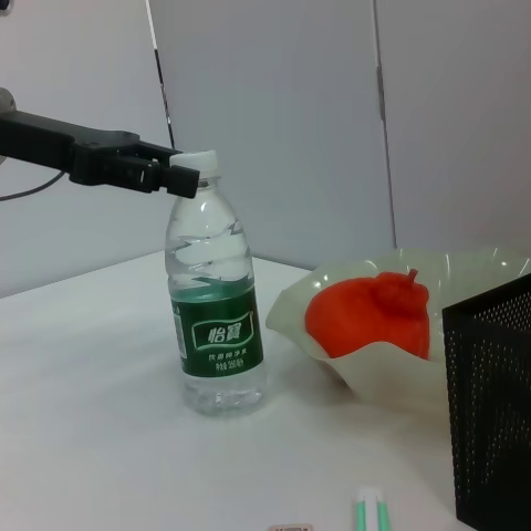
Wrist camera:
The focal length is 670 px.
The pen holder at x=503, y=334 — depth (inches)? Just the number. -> 10.6
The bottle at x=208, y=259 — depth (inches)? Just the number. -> 17.0
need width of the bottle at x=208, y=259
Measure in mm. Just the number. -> 56
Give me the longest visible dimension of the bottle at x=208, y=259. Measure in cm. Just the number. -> 17.4
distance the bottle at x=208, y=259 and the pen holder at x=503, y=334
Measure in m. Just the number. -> 0.204
